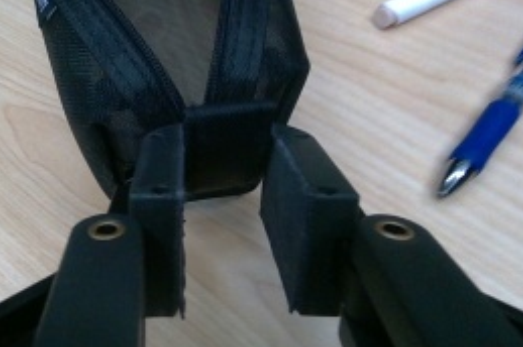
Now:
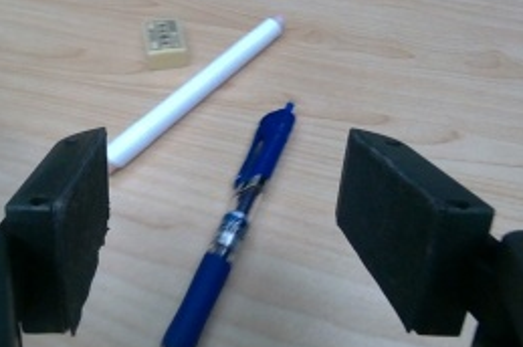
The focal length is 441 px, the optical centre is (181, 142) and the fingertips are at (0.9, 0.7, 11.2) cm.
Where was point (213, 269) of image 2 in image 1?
[504, 114]
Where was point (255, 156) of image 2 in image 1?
out of view
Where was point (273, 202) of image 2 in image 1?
out of view
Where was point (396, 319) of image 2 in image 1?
out of view
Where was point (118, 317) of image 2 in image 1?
[399, 134]
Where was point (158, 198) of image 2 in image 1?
[432, 56]
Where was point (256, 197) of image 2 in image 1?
out of view
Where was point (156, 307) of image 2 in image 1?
[435, 135]
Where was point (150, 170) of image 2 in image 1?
[422, 33]
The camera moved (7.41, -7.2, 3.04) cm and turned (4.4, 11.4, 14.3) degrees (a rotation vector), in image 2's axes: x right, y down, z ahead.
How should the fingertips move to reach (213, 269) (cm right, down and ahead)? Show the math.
Match in image 1: (504, 114)
Lens distortion: small
Without the rotation = (504, 114) rotated by (-4.4, -11.4, -14.3) degrees = (373, 89)
Parallax in y = 89 − 269 = -180 px
Pixels from centre = 89 − 142 = -53 px
Depth = (focal length × move down − pixels from centre × move ahead) ÷ parallax = (441 × (-7.2) − (-53) × 3.04) ÷ (-180) = (-3175.2 − (-161.12)) ÷ (-180) = -3014.08 ÷ (-180) = 16.7 cm
Right of the camera = (x − centre x) × depth ÷ focal length = (213 − 181) × 16.7 ÷ 441 = 1.2 cm
Down from the camera = (y − centre y) × depth ÷ focal length = (269 − 142) × 16.7 ÷ 441 = 4.8 cm
Offset = (right, down, depth) − fingertips = (1.2, 4.8, 16.7) − (0.9, 0.7, 11.2) = (0.3, 4.1, 5.5) cm
Between the fingers? no
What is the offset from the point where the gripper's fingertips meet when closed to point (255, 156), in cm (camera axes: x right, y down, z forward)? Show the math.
Match in image 1: out of view, so can't triangulate
Depth by eye ≈ 20.2 cm
Right of the camera = (x − centre x) × depth ÷ focal length = (255 − 181) × 20.2 ÷ 441 = 3.4 cm
Down from the camera = (y − centre y) × depth ÷ focal length = (156 − 142) × 20.2 ÷ 441 = 0.6 cm
Offset = (right, down, depth) − fingertips = (3.4, 0.6, 20.2) − (0.9, 0.7, 11.2) = (2.5, -0.1, 9.0) cm
Between the fingers? no
